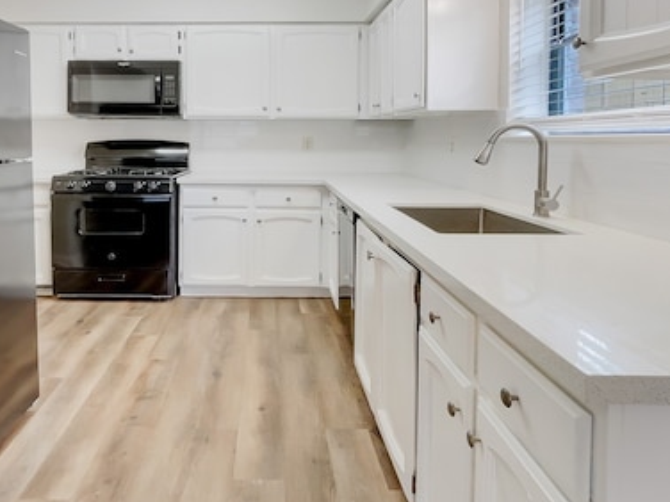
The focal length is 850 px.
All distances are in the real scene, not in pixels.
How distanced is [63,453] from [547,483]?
214 centimetres

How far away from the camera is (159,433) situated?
10.1 ft

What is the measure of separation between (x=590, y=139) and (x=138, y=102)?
3.90 metres

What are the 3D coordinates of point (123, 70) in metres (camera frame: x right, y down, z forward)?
(-1.46, -1.25, 5.83)

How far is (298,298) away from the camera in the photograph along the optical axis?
19.7 ft

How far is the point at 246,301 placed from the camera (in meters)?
5.84

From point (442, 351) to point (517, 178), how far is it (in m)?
1.78

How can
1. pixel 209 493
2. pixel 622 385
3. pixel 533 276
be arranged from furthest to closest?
pixel 209 493
pixel 533 276
pixel 622 385

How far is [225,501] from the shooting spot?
2503 millimetres

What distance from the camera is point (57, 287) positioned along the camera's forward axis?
5.69 metres

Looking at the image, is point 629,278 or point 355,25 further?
point 355,25

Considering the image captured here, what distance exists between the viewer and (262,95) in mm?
6054

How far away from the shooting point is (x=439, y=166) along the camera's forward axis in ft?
16.6

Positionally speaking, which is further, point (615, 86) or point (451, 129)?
point (451, 129)

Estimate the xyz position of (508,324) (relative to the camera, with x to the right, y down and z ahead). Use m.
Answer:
(0.25, 0.11, 1.25)

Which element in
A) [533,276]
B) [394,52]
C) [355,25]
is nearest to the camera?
[533,276]

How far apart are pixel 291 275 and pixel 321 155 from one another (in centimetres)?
102

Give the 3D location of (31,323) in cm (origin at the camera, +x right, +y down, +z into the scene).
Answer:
(-117, 28, 319)

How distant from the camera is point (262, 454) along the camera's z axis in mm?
2894

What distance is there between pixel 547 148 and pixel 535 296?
5.25 ft

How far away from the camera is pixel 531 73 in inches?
141

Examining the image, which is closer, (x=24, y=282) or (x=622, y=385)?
(x=622, y=385)

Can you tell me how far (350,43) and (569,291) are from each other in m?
4.85
